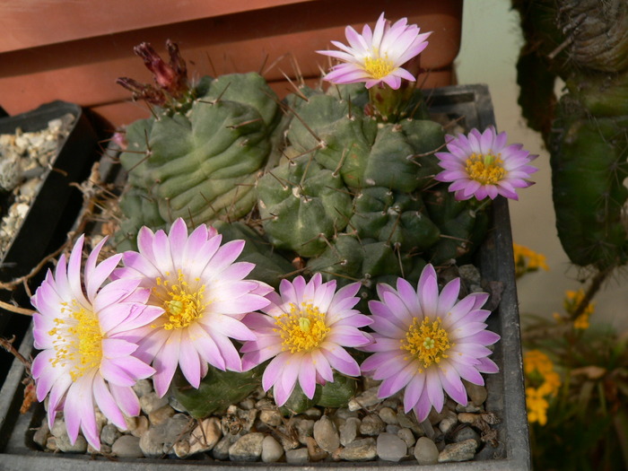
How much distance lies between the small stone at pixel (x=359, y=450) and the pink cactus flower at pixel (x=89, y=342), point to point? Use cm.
Around 8.2 cm.
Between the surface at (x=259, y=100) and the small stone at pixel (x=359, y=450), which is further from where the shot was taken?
It's the surface at (x=259, y=100).
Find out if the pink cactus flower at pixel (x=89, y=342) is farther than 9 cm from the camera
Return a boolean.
True
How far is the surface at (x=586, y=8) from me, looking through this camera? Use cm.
Estimated at 27.6 cm.
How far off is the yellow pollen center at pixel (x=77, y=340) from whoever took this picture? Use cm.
It's 22.5 cm away.
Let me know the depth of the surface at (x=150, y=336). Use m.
Roughly 0.219 m.
